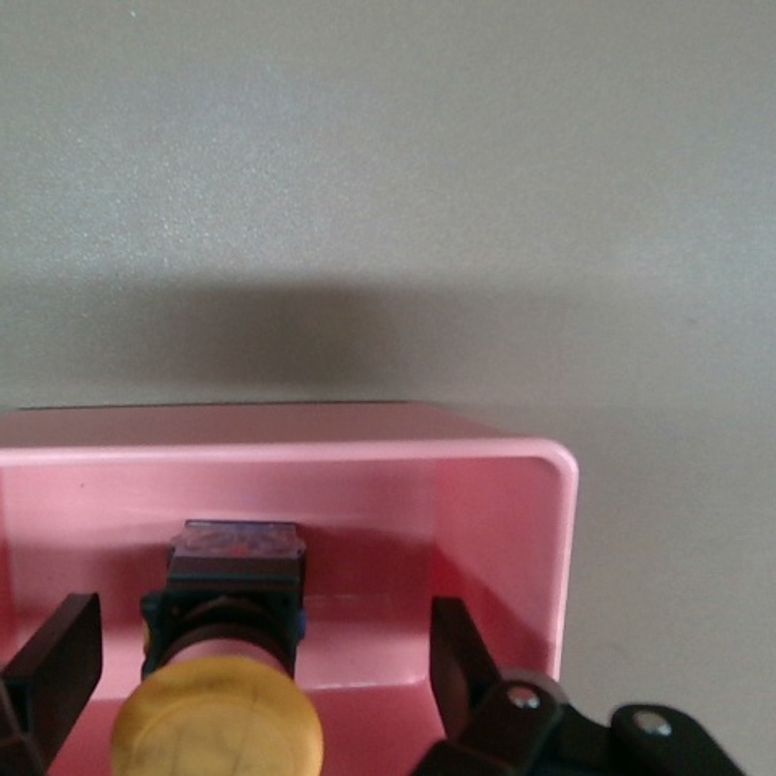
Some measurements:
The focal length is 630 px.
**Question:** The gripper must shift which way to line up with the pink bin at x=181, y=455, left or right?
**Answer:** left

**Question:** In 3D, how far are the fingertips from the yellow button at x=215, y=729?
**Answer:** about 2.3 in

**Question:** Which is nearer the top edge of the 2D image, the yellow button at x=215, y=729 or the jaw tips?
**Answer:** the jaw tips

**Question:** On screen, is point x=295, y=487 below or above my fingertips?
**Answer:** above

